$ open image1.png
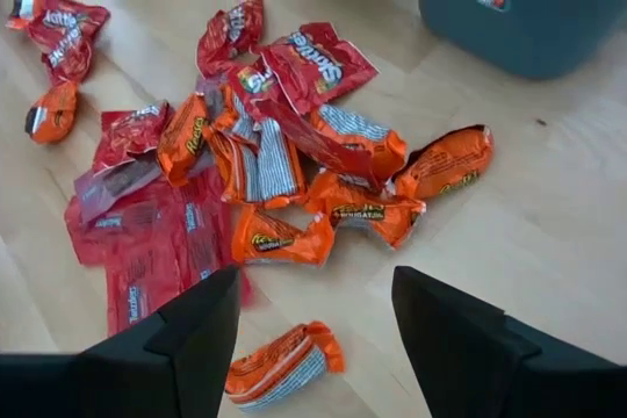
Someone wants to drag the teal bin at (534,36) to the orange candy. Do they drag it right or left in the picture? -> Left
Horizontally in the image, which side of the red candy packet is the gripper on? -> Left
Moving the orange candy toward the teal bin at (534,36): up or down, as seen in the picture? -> Up
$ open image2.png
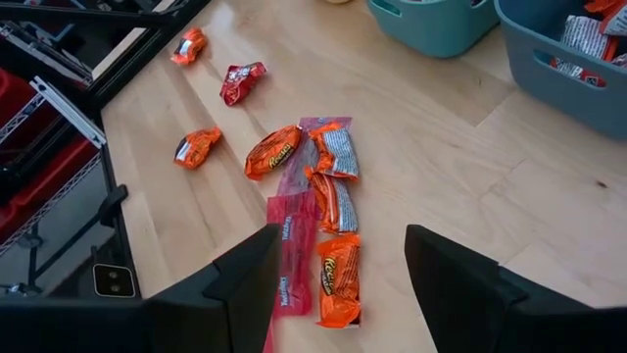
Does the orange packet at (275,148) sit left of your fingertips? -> Yes
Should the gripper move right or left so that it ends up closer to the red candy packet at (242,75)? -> Left
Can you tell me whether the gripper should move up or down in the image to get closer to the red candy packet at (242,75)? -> Up
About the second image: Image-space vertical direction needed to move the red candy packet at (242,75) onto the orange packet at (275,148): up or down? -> Down
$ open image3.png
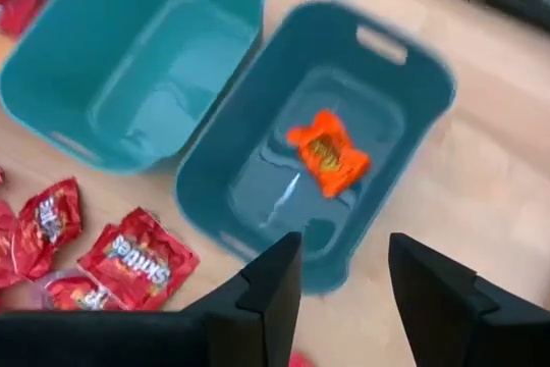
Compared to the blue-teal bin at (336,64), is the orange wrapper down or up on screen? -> Down
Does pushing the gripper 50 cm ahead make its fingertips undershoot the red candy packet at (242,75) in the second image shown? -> No
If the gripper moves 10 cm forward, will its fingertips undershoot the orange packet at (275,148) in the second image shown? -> Yes
